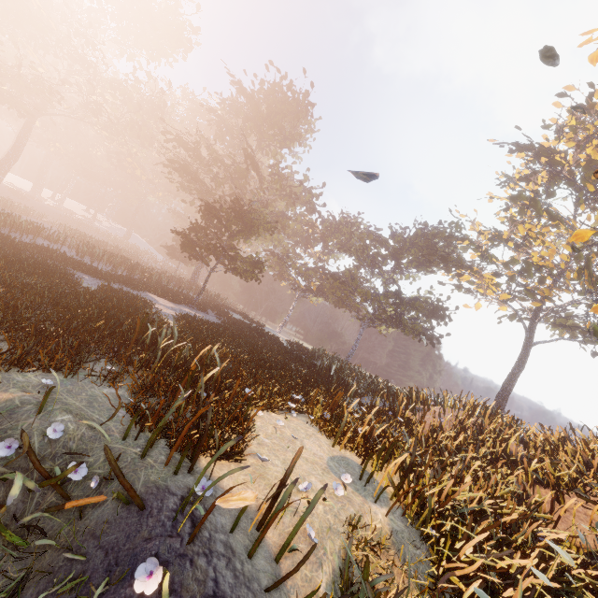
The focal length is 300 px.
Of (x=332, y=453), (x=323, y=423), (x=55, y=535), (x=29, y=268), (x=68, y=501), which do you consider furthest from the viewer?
(x=29, y=268)

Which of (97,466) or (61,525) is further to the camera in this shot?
(97,466)

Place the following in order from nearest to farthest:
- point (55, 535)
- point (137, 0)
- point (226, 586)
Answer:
point (226, 586) → point (55, 535) → point (137, 0)

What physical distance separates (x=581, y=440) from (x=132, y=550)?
13.5 meters

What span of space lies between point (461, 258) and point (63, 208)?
76.9 metres

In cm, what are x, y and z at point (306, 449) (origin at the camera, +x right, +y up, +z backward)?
(19, -352, -698)

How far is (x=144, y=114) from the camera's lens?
40906 mm

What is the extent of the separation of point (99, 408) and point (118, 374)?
0.94 metres

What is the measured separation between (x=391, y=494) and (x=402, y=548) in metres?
1.35

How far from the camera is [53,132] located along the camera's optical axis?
50.5 m

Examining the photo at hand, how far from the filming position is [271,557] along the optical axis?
373 cm

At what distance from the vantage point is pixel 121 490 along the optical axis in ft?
12.4

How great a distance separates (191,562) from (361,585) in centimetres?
233

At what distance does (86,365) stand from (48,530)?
331cm

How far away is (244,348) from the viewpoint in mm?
14398

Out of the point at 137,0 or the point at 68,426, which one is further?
the point at 137,0

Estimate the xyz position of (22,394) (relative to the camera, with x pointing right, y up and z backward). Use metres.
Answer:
(-4.13, -1.43, -4.47)

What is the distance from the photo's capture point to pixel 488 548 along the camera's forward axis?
19.0 ft

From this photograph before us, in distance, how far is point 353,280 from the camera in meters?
32.1

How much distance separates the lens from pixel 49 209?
5103 centimetres

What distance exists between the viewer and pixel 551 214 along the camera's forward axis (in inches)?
837

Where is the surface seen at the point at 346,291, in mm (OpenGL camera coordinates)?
(5440, 916, -34469)

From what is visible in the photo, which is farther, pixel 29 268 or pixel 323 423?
pixel 29 268
